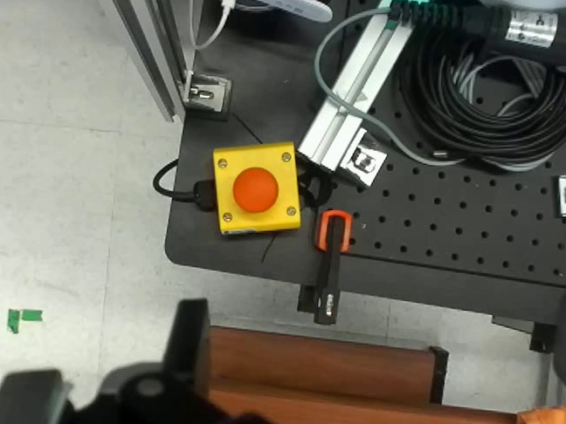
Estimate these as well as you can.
[request] Find the emergency-stop box. Give the pixel, then the depth in m. Return JSON.
[reply] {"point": [257, 188], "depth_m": 0.539}
